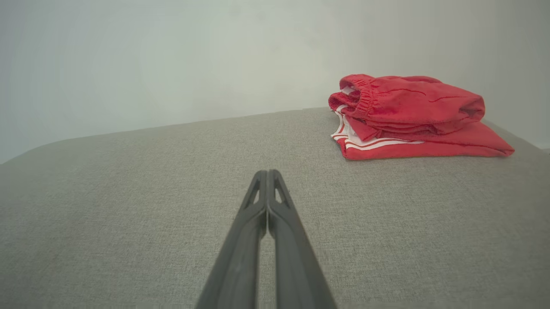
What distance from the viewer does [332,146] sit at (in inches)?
11.54

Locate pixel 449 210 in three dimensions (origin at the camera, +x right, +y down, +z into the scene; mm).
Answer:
(162, 39, 192)

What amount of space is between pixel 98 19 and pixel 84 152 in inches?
14.85

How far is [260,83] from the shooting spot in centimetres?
57.3

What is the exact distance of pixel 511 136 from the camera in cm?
29.4

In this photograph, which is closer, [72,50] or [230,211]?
[230,211]

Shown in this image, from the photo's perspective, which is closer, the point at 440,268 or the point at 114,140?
the point at 440,268

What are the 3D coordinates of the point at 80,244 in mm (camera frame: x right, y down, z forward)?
(-201, 78, 207)

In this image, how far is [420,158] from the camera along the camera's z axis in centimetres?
25.5

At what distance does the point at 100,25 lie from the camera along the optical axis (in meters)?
0.508

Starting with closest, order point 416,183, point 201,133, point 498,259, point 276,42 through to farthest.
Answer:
point 498,259 → point 416,183 → point 201,133 → point 276,42

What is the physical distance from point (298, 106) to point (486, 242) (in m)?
0.513

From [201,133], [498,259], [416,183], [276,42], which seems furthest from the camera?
[276,42]

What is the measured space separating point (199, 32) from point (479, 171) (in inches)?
24.14

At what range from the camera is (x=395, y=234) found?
7.09 inches

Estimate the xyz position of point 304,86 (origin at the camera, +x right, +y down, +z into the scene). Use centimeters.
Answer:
(7.9, -22.9, 57.4)

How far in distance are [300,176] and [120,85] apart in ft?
2.072

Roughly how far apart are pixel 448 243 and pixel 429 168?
102 mm

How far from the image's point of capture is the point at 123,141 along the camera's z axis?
40.2 centimetres

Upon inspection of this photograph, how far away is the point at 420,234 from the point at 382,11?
53.8cm

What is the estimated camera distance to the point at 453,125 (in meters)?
0.260

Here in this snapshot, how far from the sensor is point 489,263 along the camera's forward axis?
15.0 centimetres

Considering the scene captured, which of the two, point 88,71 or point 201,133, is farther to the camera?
point 88,71
